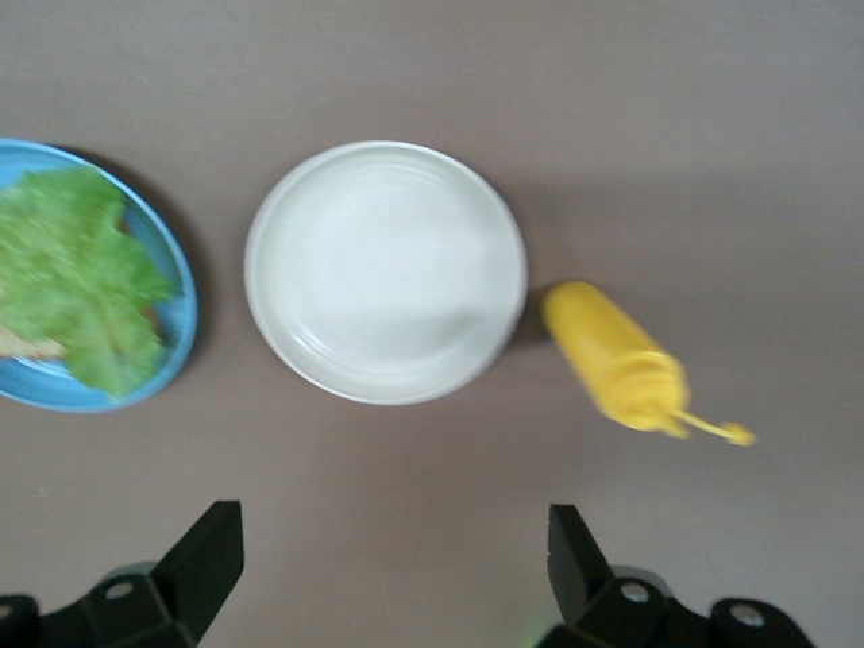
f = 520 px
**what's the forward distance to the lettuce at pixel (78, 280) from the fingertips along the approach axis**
Looks like 0.196 meters.

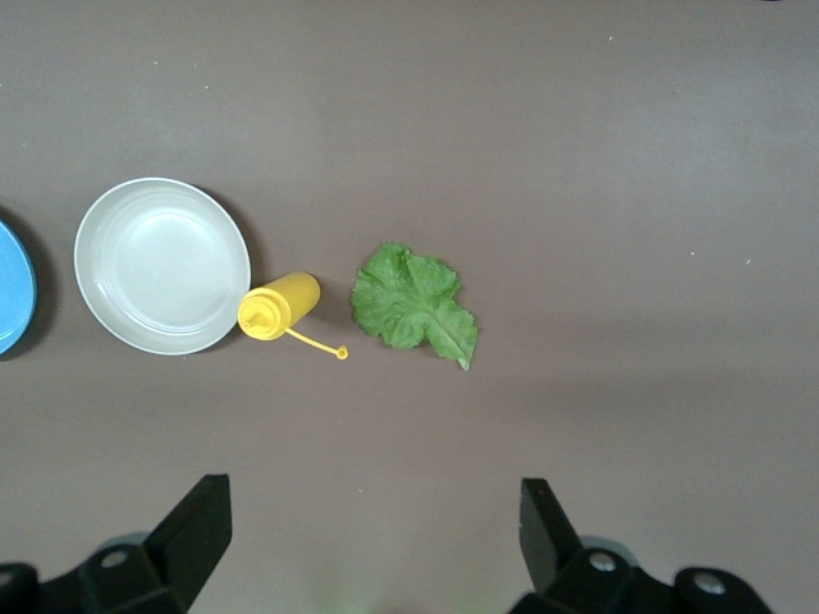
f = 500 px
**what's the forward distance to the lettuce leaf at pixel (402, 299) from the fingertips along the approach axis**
Looks like 0.406 meters.

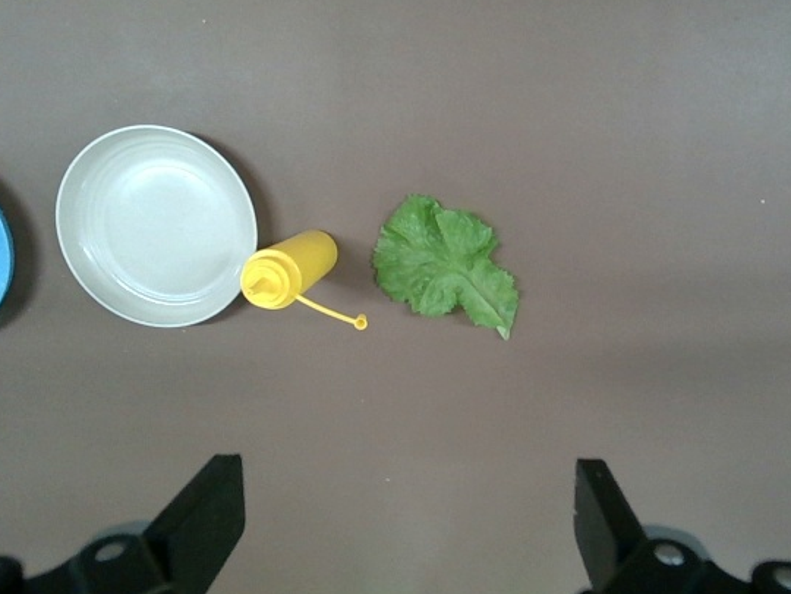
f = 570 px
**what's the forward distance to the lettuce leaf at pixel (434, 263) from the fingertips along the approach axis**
Looks like 0.405 meters.

